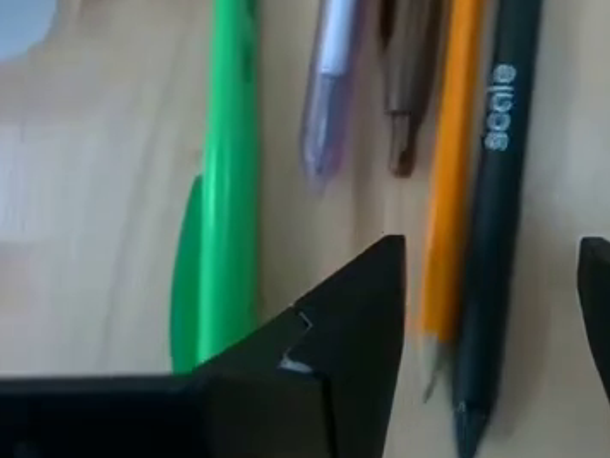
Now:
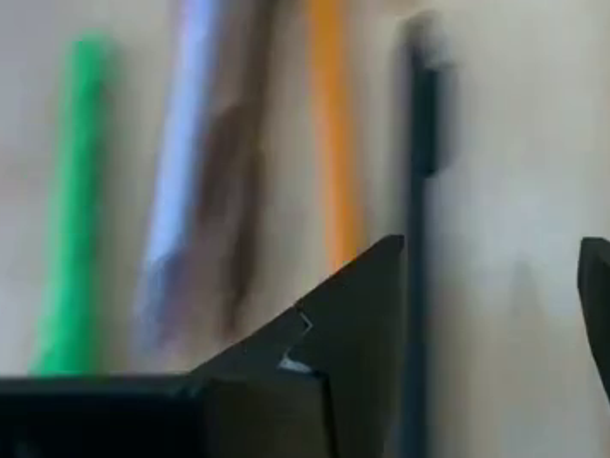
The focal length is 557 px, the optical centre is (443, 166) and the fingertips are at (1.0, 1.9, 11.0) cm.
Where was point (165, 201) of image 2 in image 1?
[332, 11]
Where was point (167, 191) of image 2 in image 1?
out of view
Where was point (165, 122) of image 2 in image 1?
out of view
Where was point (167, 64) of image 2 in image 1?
out of view
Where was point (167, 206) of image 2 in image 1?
[334, 16]
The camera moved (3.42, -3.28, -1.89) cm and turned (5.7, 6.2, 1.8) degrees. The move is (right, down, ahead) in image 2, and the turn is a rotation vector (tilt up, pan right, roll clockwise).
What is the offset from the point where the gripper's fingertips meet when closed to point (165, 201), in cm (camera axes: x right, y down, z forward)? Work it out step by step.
In image 1: (332, 11)
Lens distortion: small
Corrected for the turn = (332, 11) rotated by (-5.7, -6.2, -1.8) degrees = (267, 70)
Shift in y = 70 − 201 = -131 px
Pixels from centre = 70 − 166 = -96 px
Depth = (focal length × move down − pixels from centre × move ahead) ÷ shift = (557 × (-3.28) − (-96) × (-1.89)) ÷ (-131) = (-1826.96 − 181.44) ÷ (-131) = -2008.4 ÷ (-131) = 15.3 cm
Right of the camera = (x − centre x) × depth ÷ focal length = (165 − 443) × 15.3 ÷ 557 = -7.6 cm
Down from the camera = (y − centre y) × depth ÷ focal length = (201 − 166) × 15.3 ÷ 557 = 1.0 cm
From the fingertips = (right, down, depth) − fingertips = (-7.6, 1.0, 15.3) − (1.0, 1.9, 11.0) = (-8.6, -0.9, 4.3) cm
Between the fingers? no
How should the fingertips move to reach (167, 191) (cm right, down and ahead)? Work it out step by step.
In image 1: out of view, so can't triangulate
Estimated depth ≈ 15.4 cm
Right of the camera = (x − centre x) × depth ÷ focal length = (167 − 443) × 15.4 ÷ 557 = -7.6 cm
Down from the camera = (y − centre y) × depth ÷ focal length = (191 − 166) × 15.4 ÷ 557 = 0.7 cm
From the fingertips = (right, down, depth) − fingertips = (-7.6, 0.7, 15.4) − (1.0, 1.9, 11.0) = (-8.6, -1.2, 4.4) cm
Between the fingers? no
